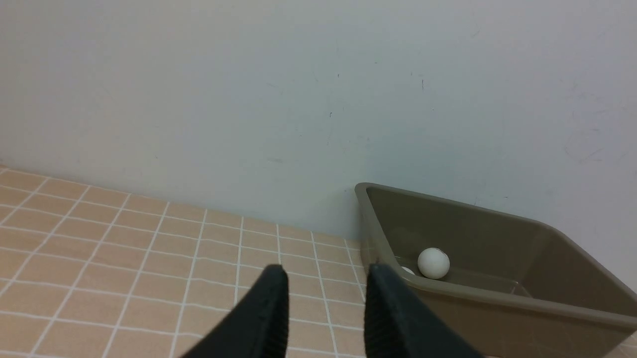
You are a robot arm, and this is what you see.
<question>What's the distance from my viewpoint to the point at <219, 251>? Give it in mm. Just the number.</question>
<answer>519</answer>
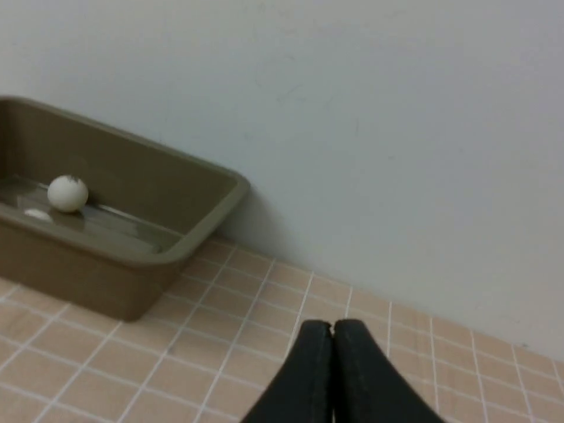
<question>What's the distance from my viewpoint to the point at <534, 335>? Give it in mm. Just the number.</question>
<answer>597</answer>
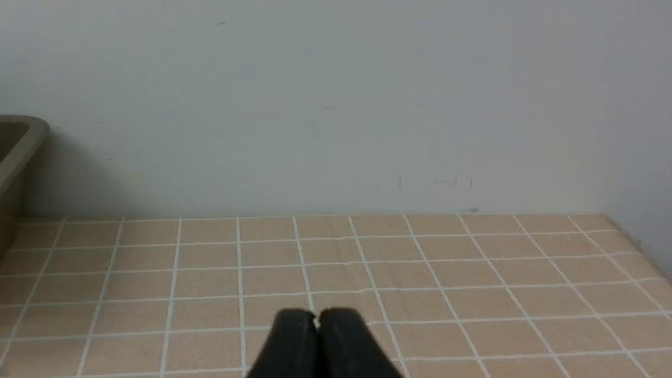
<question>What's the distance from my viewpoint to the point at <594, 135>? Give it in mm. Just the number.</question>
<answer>624</answer>
